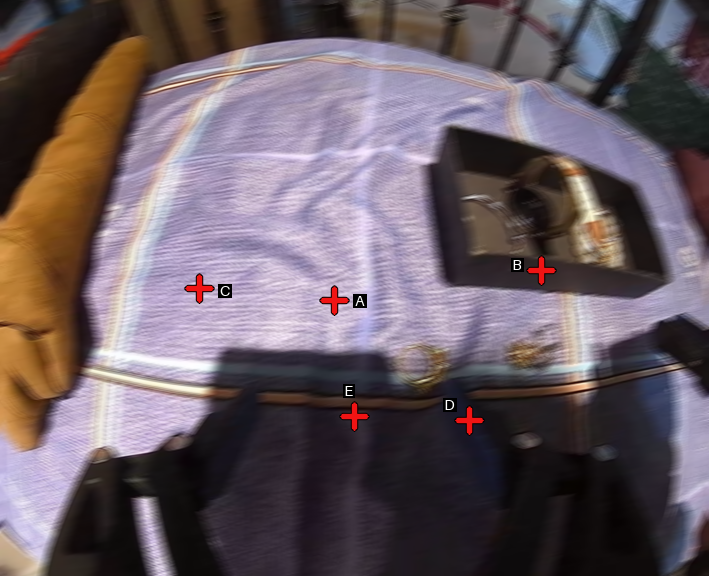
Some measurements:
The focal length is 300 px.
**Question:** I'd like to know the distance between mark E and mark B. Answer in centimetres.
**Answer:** 12.6 centimetres

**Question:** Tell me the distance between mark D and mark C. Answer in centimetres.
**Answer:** 15.3 centimetres

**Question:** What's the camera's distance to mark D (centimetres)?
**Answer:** 8.3 centimetres

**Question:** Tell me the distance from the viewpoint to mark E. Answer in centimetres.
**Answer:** 13.3 centimetres

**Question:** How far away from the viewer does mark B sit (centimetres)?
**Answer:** 13.8 centimetres

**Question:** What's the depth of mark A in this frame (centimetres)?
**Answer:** 15.6 centimetres

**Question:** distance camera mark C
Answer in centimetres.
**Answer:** 15.6 centimetres

